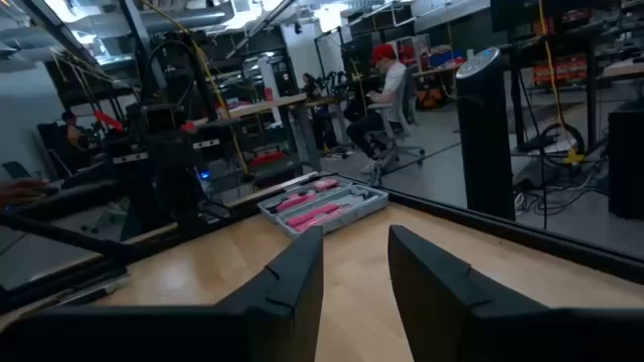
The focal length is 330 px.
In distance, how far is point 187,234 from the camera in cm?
70.7

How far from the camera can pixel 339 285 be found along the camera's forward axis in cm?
42.6

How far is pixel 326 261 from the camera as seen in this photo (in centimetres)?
48.8

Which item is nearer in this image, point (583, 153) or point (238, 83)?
point (583, 153)

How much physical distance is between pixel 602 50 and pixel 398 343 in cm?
293.5

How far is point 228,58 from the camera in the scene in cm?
468.6

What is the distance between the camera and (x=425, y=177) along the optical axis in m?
3.016

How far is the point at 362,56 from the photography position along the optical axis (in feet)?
13.758

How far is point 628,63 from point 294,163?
256.7cm

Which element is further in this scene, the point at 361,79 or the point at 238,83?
the point at 238,83

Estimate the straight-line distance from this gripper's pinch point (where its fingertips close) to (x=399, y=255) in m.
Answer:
0.022

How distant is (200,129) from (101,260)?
1.180 ft

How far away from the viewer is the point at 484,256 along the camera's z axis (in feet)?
1.340

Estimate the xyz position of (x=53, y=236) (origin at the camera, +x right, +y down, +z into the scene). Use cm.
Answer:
(-50.7, 10.1, 60.4)

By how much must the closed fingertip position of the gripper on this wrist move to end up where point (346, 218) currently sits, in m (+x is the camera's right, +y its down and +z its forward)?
(0.029, 0.045, 0.478)

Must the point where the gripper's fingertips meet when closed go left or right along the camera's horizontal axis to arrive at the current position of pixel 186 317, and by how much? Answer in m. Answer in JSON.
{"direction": "left", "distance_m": 0.025}

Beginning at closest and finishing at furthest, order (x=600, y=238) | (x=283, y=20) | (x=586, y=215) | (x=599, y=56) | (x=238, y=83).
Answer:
(x=600, y=238), (x=586, y=215), (x=599, y=56), (x=238, y=83), (x=283, y=20)

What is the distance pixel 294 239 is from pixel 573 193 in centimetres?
216.3

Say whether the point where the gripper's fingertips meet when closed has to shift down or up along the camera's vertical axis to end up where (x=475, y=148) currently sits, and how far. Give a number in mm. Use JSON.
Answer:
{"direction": "up", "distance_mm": 123}

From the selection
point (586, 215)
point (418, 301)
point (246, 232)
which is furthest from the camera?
point (586, 215)

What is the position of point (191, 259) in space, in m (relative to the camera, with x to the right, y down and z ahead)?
(-0.248, 0.143, 0.607)

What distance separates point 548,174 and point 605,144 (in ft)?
1.638

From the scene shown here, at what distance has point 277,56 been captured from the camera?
4974mm

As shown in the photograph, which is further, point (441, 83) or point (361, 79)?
point (441, 83)

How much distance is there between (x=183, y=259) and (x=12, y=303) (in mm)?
311

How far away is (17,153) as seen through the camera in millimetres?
4246

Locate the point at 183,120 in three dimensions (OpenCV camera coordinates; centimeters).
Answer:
(-26.1, -11.6, 60.1)
